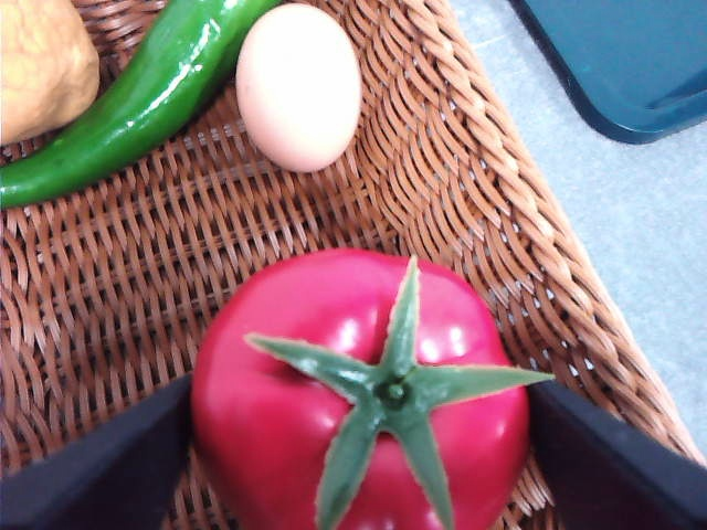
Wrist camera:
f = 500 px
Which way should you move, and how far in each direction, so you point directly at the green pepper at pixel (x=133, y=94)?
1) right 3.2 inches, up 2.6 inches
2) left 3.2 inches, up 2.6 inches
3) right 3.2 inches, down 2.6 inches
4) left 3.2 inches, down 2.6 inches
2

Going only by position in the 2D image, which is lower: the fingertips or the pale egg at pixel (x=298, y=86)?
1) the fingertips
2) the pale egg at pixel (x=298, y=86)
1

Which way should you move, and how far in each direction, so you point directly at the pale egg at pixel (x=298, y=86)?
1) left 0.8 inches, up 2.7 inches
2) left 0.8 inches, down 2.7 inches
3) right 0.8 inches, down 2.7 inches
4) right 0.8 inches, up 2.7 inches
1

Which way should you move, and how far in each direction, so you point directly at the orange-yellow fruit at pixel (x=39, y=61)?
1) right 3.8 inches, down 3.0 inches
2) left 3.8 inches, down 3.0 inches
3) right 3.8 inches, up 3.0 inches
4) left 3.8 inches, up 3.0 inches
4

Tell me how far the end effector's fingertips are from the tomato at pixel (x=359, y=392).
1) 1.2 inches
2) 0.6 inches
1

